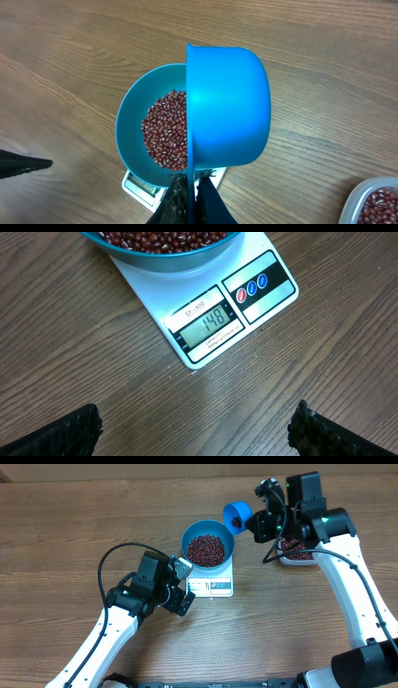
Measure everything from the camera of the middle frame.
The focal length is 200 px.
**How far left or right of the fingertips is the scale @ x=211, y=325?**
Looks like 0.013 metres to the right.

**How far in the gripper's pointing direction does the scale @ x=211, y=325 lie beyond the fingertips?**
0.127 metres.

